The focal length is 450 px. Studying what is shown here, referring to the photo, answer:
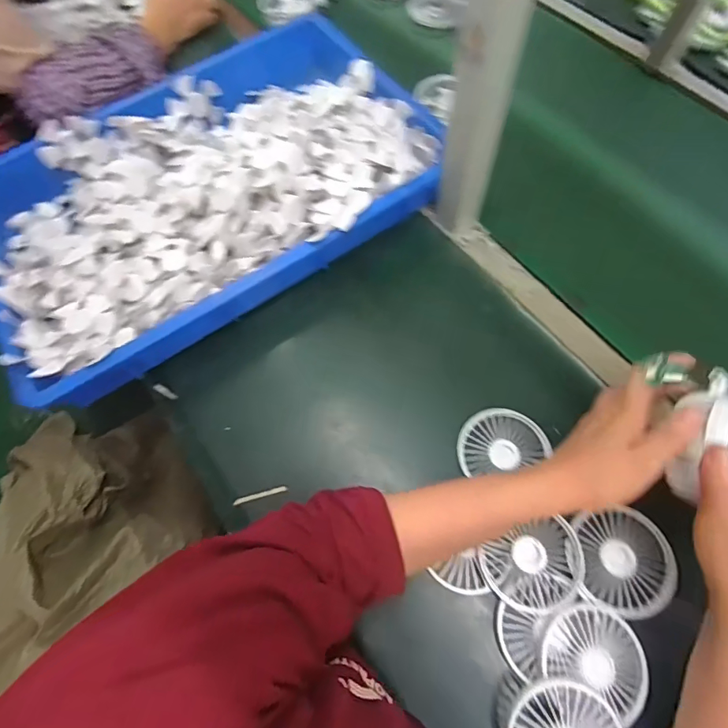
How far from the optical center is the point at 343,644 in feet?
1.081

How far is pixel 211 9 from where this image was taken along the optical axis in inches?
29.24

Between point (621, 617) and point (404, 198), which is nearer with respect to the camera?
point (621, 617)

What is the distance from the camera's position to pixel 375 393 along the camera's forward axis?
601 millimetres

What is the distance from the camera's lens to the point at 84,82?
0.596 metres

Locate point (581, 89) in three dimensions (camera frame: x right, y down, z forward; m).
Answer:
(0.318, -0.402, 0.636)

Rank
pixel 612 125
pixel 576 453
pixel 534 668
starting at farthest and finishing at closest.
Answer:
pixel 612 125
pixel 534 668
pixel 576 453

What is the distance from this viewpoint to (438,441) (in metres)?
0.583

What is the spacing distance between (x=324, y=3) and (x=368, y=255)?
53.6 centimetres

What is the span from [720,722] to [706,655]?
3.8 centimetres

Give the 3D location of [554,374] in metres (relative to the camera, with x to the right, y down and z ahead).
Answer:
(0.215, 0.010, 0.508)

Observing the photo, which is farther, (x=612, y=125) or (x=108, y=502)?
(x=108, y=502)

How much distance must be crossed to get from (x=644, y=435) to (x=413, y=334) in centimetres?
29.7

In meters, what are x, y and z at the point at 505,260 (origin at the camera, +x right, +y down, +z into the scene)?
(0.175, -0.130, 0.552)

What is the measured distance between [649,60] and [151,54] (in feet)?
2.551

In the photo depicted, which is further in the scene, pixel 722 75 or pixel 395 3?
pixel 395 3

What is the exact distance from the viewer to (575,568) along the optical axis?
0.412 metres

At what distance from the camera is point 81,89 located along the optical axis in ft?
1.964

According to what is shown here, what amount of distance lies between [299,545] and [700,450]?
11.92 inches

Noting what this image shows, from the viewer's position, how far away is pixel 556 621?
1.296 ft

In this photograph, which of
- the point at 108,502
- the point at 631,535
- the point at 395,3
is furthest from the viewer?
the point at 108,502

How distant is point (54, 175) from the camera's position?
0.603m

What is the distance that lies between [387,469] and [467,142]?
1.315ft
